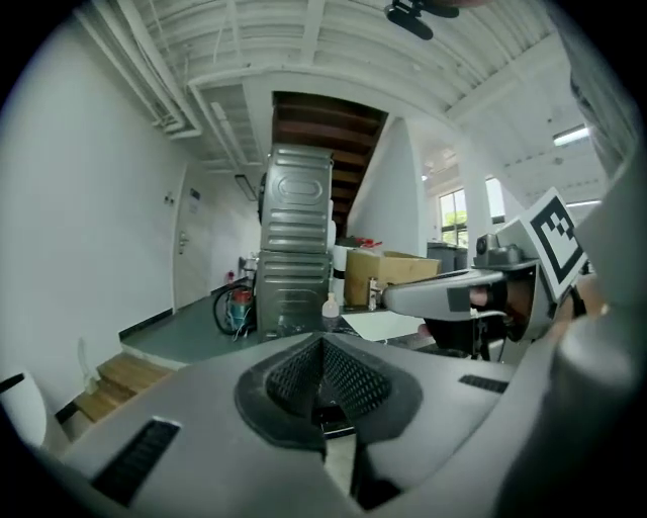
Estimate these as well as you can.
- the point at (267,308) depth value: 40.0 inches
- which nearer the small bottle near (331,312) or the point at (219,348): The small bottle near (331,312)
- the point at (341,205) distance from lens: 96.8 inches
- closer one (the point at (276,184), the point at (413,305)): The point at (413,305)
- 3D distance between the small bottle near (331,312) and the point at (267,308): 21.9 inches
- more remote of the point at (236,241) and the point at (377,174): The point at (236,241)
- the point at (377,174) → the point at (276,184) length: 58.9 inches
